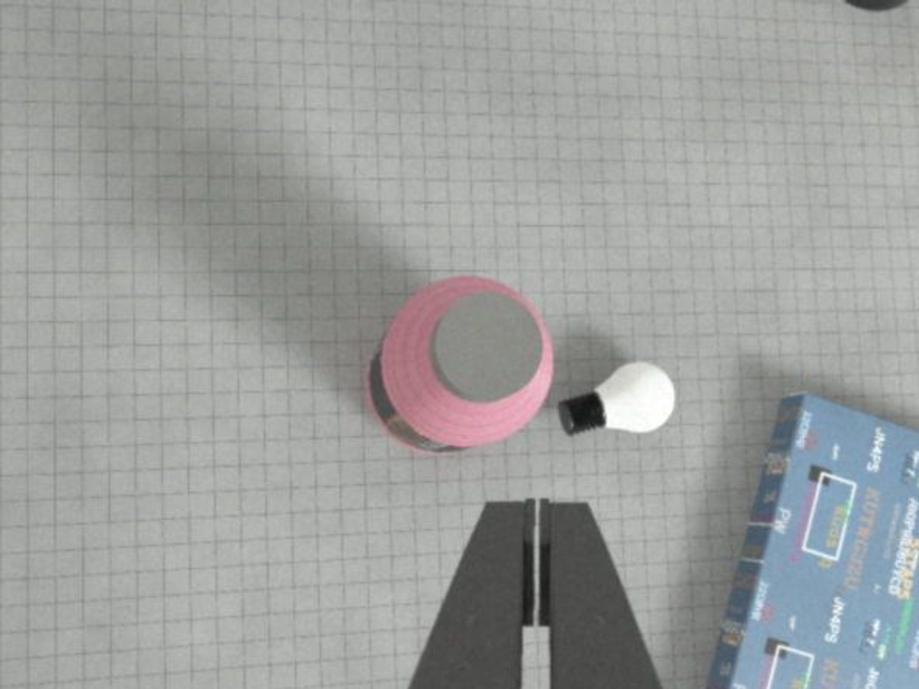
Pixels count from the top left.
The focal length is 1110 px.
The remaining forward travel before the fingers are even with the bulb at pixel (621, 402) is 8.3 inches.
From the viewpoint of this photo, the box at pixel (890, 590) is 16.4 inches away.
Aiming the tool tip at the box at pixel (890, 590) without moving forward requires 5.2 inches right and 5.0 inches down.
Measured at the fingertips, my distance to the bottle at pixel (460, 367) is 4.9 inches.
